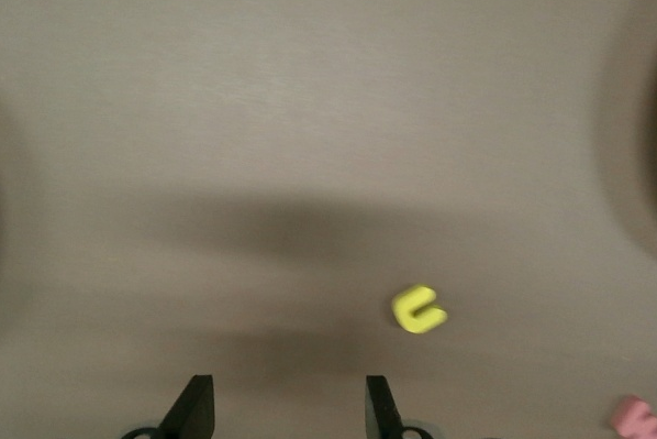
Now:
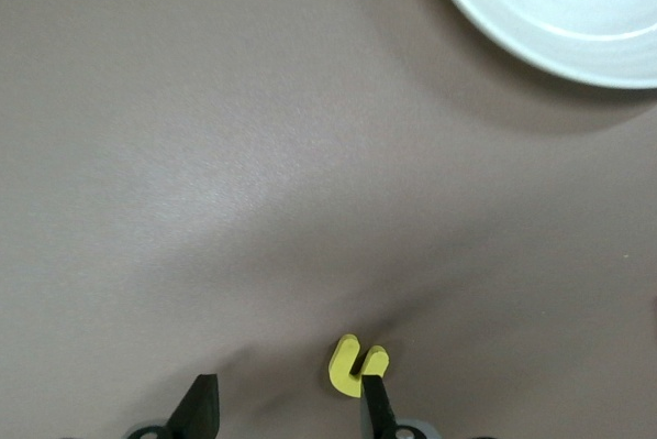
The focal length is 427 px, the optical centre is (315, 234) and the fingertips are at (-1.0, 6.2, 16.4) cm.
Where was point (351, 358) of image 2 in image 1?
[414, 296]
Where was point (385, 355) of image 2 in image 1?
[440, 311]
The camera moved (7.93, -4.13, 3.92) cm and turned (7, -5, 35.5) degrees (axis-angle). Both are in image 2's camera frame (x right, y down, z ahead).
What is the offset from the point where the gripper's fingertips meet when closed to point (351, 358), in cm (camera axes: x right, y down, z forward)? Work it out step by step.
Match in image 1: (414, 296)
Lens distortion: small
Without the rotation = (414, 296) rotated by (-7, 5, -35.5) degrees = (488, 265)
Parallax in x = 488 - 351 = 137 px
Pixels from centre = 488 - 315 = 173 px
Depth = (focal length * move right - pixels from centre * move ahead) / parallax = (427 * 7.93 - 173 * 3.92) / 137 = (3386.11 - 678.16) / 137 = 2707.95 / 137 = 19.8 cm
Right of the camera = (x - centre x) * depth / focal length = (351 - 315) * 19.8 / 427 = 1.7 cm
Down from the camera = (y - centre y) * depth / focal length = (358 - 234) * 19.8 / 427 = 5.7 cm
Offset = (right, down, depth) - fingertips = (1.7, 5.7, 19.8) - (-1.0, 6.2, 16.4) = (2.7, -0.5, 3.4) cm
Would the fingertips close on that exact spot? no
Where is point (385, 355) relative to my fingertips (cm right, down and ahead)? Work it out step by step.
Match in image 1: (440, 311)
Lens distortion: small
Without the rotation = (440, 311) rotated by (-7, 5, -35.5) degrees = (521, 262)
Parallax in x = 521 - 385 = 136 px
Pixels from centre = 521 - 315 = 206 px
Depth = (focal length * move right - pixels from centre * move ahead) / parallax = (427 * 7.93 - 206 * 3.92) / 136 = (3386.11 - 807.52) / 136 = 2578.59 / 136 = 19.0 cm
Right of the camera = (x - centre x) * depth / focal length = (385 - 315) * 19.0 / 427 = 3.1 cm
Down from the camera = (y - centre y) * depth / focal length = (355 - 234) * 19.0 / 427 = 5.4 cm
Offset = (right, down, depth) - fingertips = (3.1, 5.4, 19.0) - (-1.0, 6.2, 16.4) = (4.1, -0.8, 2.6) cm
Would the fingertips close on that exact spot? no
